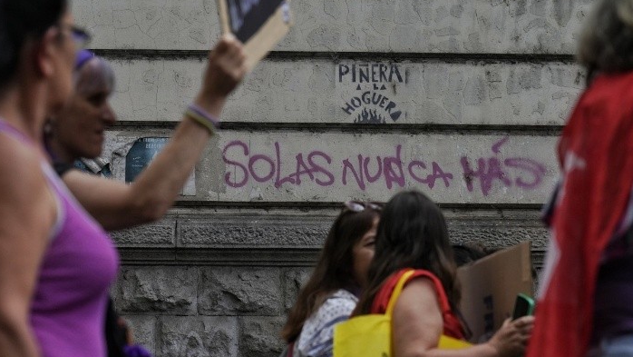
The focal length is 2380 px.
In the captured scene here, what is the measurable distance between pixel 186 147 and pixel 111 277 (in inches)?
33.1

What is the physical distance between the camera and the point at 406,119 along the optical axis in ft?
49.7

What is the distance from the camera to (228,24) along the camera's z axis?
4.83 m

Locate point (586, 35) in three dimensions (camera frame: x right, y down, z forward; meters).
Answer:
(0.56, -0.29, 4.93)

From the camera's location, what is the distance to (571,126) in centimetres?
490

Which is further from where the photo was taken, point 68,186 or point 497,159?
point 497,159

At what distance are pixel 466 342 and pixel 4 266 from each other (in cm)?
390

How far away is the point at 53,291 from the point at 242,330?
1061 centimetres

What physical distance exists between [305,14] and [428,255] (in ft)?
25.7

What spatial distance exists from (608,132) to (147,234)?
10.1 m

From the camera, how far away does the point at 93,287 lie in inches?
159

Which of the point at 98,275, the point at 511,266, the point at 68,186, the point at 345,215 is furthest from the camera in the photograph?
the point at 345,215

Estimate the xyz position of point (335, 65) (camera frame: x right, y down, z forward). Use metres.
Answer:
(0.12, -0.72, 15.17)

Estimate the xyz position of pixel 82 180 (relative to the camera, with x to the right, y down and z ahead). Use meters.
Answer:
(-0.52, 0.00, 5.26)

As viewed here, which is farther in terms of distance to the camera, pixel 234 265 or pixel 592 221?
pixel 234 265

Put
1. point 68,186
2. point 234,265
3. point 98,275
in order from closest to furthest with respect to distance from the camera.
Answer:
point 98,275
point 68,186
point 234,265

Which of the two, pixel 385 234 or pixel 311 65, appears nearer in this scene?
pixel 385 234

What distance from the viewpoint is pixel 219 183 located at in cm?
1500

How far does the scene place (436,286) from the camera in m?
7.25

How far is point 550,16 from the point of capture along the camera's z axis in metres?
15.4

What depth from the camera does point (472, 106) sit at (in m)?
15.2

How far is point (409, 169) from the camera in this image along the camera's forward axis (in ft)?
49.2

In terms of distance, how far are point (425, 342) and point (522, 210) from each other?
8202 mm
